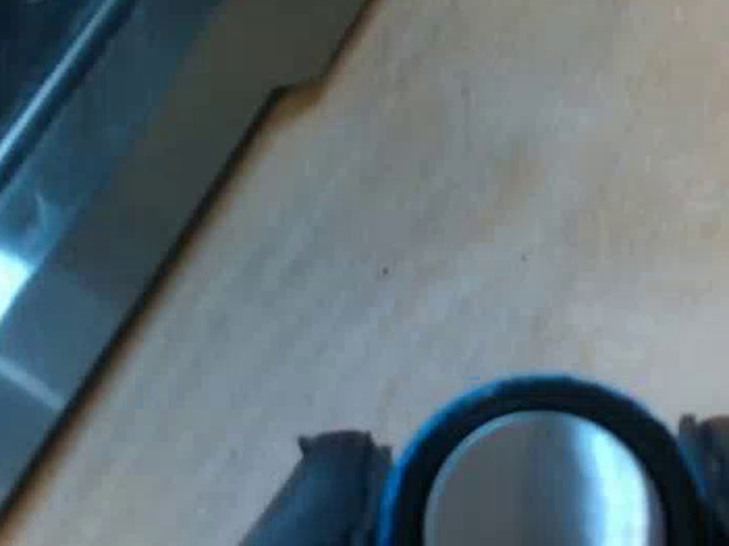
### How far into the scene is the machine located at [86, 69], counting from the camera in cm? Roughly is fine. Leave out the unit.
23

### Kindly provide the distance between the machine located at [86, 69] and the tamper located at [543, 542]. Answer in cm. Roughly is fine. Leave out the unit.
16

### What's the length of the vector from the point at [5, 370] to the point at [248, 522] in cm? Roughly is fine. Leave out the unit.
6

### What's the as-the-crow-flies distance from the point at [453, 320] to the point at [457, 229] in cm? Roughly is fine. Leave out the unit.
2

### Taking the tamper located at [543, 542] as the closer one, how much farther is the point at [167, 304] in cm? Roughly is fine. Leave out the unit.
18

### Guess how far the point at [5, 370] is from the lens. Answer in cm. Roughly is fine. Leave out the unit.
22

